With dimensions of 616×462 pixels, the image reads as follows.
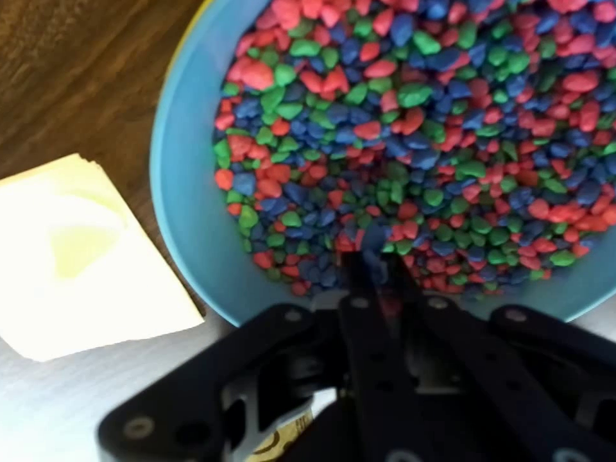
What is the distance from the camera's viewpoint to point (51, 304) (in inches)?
10.72

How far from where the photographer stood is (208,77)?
138 mm

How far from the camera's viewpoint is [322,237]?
193 mm

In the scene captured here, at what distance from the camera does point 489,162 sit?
0.18 meters

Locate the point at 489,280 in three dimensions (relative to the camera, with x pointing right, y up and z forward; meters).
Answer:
(0.076, -0.021, 0.201)

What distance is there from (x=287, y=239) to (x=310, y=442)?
114 mm

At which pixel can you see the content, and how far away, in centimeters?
(312, 122), 16.3 centimeters

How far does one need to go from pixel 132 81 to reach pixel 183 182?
0.07 metres

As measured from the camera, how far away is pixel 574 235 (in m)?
0.18

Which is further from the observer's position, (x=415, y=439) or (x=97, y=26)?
(x=97, y=26)

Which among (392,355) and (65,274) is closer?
(392,355)

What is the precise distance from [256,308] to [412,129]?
0.297 feet

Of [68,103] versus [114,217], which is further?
[114,217]

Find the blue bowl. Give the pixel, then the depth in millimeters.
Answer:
(185, 167), 150 millimeters

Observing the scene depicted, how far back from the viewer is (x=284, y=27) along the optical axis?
0.440ft

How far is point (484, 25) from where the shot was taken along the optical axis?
0.488 feet

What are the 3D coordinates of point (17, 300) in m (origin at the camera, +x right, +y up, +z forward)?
(-0.171, -0.041, 0.268)

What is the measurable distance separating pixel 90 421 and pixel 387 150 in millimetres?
330

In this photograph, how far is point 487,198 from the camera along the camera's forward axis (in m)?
0.19
